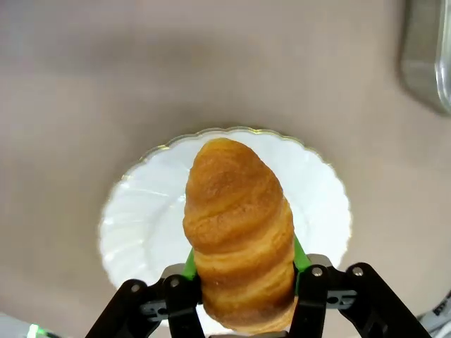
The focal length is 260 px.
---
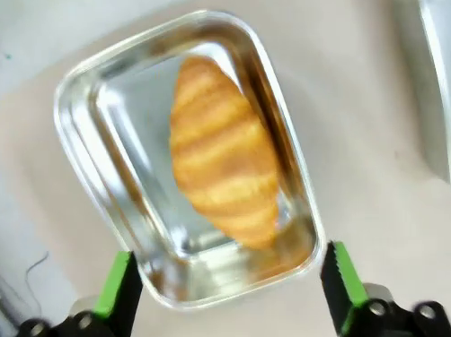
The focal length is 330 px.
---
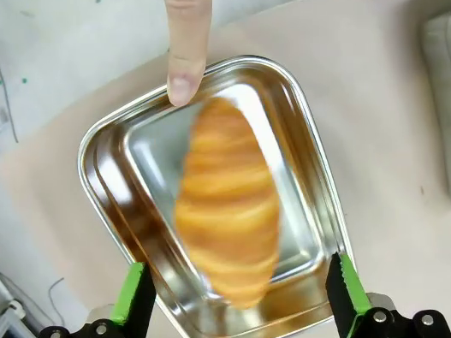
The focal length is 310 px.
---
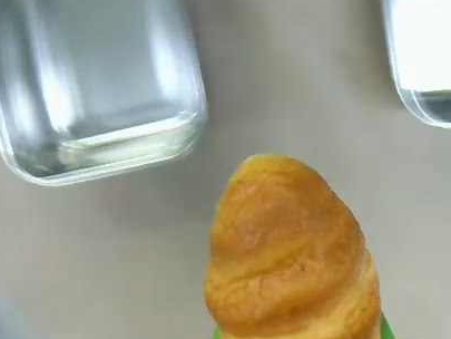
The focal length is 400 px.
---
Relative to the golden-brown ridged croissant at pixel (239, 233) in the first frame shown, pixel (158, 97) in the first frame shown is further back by 6.3 cm.
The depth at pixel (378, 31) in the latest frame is 24.4 cm.
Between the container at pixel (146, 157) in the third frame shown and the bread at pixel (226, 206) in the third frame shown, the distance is 7.2 cm.
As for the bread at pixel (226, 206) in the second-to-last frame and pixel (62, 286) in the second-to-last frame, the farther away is pixel (62, 286) in the second-to-last frame.
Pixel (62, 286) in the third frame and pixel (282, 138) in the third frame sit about 143.5 cm from each other.
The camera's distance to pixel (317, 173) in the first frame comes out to 18.6 cm.
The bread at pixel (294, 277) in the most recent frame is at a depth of 9.3 cm.
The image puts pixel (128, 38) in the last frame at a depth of 25.9 cm.
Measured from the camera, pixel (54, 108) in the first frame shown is 14.9 cm away.
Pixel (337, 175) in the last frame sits 27.4 cm from the camera.
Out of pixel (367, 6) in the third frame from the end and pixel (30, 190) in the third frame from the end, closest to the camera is pixel (367, 6) in the third frame from the end.
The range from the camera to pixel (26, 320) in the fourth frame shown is 33.5 cm.
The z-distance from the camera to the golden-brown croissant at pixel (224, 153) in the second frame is 18.4 cm.
